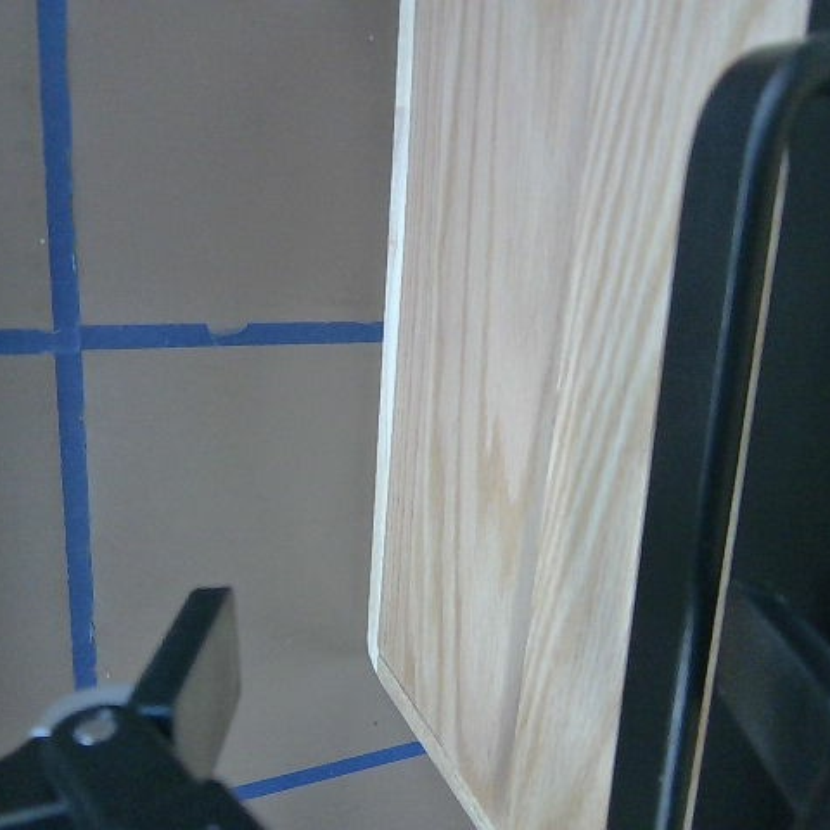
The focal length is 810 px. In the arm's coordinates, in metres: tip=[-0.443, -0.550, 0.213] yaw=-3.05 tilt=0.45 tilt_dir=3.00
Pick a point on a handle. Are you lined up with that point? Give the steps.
Handle: at (744, 128)
Going straight down, the gripper lands at: (244, 370)
Error right in the image ≈ 0.026 m
Error up in the image ≈ 0.088 m
Image right, in the arm's axes = (cos(yaw), sin(yaw)) = (cos(-3.05), sin(-3.05)) = (-0.996, -0.091)
Image up, in the arm's axes = (-sin(yaw), cos(yaw)) = (0.091, -0.996)
Move = error right × image right + error up × image up = 0.026 × (-0.996, -0.091) + 0.088 × (0.091, -0.996) = (-0.018, -0.090) m
New position = tip + move = (-0.443, -0.550) + (-0.018, -0.090) = (-0.461, -0.640) m
Distance to move = √((-0.018)² + (-0.090)²) = 0.092 m
Lined up (within 0.02 m)? 0.092 ≥ 0.02, so no
